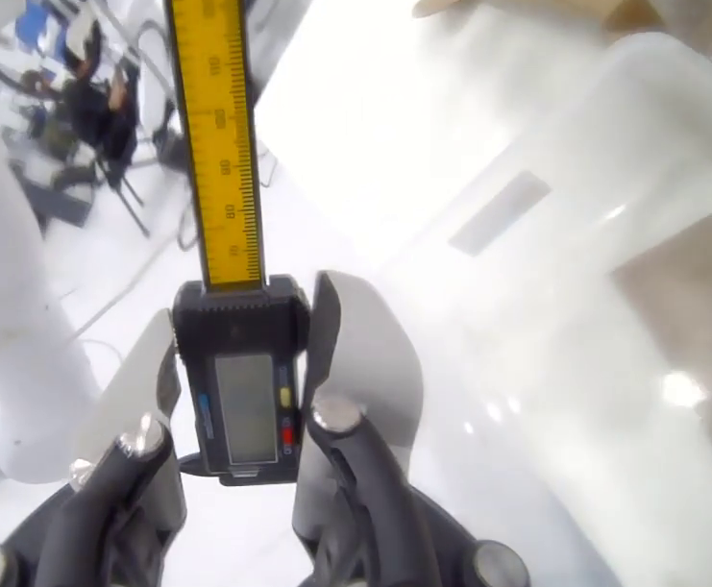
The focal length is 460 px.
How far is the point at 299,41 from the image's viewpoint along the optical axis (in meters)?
0.743

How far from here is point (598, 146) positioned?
35.3 centimetres

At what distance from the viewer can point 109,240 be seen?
347.9cm

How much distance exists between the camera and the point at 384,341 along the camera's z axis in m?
0.106

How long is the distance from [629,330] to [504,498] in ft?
0.426

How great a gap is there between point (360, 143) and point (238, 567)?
54.77 inches

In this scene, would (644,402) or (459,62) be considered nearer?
(644,402)

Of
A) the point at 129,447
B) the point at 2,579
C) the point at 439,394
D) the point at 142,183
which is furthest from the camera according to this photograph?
the point at 142,183

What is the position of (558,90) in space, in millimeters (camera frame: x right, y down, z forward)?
(149, -152, 388)

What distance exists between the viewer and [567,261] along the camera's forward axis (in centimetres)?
34.3

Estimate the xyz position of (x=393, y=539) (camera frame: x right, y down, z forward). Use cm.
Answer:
(0.6, 3.7, 6.9)

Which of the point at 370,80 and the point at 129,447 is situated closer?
the point at 129,447

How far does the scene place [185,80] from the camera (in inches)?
3.67

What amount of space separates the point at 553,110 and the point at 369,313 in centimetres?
34.0

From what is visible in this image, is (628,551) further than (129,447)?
Yes

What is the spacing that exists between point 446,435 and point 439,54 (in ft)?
1.209

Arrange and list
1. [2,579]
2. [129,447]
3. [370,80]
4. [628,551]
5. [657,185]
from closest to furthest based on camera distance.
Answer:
1. [2,579]
2. [129,447]
3. [628,551]
4. [657,185]
5. [370,80]

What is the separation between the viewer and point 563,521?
295 millimetres

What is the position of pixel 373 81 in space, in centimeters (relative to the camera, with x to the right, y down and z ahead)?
(1.8, -24.7, 56.7)

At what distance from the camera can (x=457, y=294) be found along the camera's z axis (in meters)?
0.398

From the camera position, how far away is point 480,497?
33.4 cm

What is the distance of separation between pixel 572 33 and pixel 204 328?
401 mm

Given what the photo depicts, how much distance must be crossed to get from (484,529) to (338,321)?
0.921 ft
